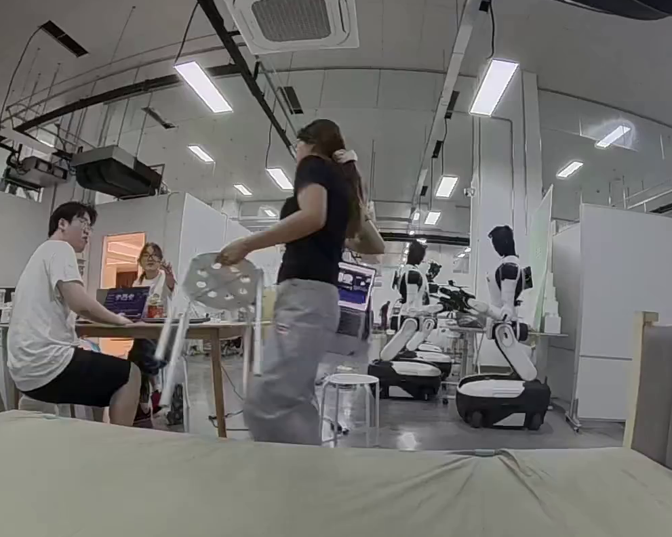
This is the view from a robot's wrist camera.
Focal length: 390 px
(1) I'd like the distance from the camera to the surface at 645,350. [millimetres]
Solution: 740 mm.
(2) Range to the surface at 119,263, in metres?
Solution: 6.954 m.
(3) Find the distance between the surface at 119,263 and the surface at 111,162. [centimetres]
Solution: 202.1 cm.
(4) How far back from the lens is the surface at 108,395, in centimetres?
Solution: 146.4 cm.
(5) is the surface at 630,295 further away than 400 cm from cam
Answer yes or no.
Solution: No.
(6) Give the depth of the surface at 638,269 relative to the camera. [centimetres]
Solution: 235.2 cm.
